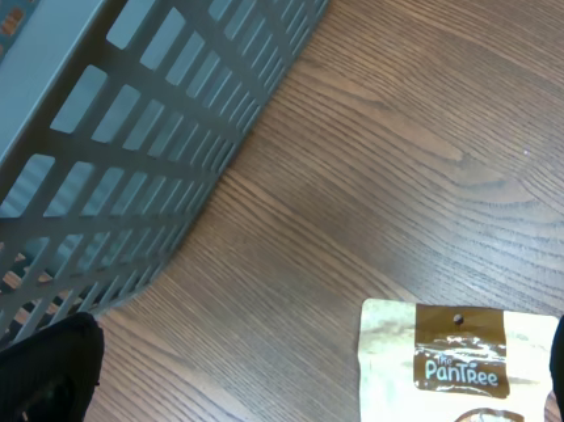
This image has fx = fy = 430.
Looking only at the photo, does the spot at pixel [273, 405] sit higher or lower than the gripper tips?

lower

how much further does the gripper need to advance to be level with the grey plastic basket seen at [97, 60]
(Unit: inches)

approx. 3.0 in

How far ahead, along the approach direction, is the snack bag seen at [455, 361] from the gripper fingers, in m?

approx. 0.174 m

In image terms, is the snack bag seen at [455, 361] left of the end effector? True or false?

false

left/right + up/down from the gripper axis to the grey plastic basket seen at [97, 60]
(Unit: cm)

7.6 cm to the left, 4.8 cm up

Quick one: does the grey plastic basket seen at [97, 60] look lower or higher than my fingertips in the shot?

higher

